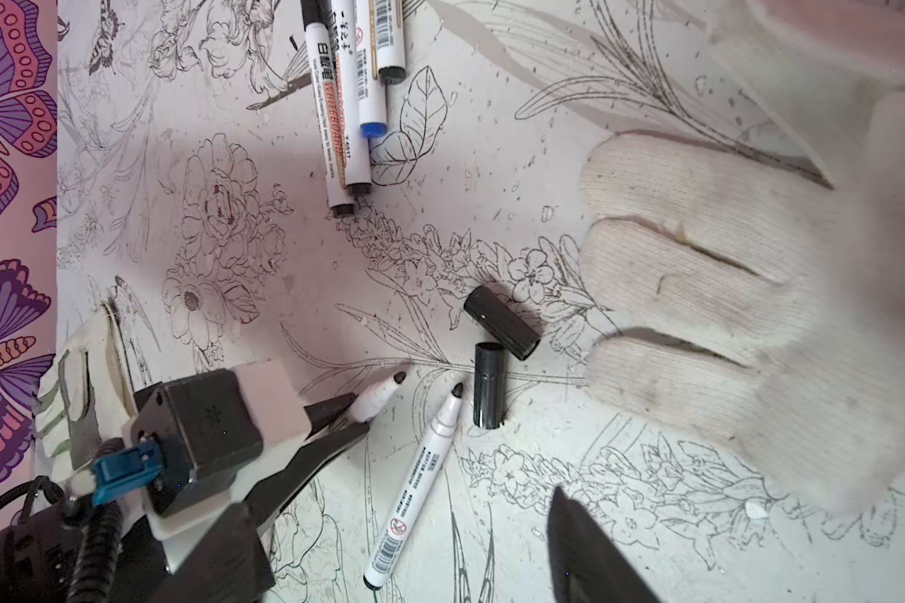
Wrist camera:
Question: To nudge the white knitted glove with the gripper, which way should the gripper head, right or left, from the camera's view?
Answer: right

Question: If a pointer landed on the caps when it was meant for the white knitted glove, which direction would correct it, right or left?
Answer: right

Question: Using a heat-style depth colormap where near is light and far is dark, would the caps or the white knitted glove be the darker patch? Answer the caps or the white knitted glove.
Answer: the caps

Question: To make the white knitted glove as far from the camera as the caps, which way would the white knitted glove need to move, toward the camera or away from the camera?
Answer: away from the camera

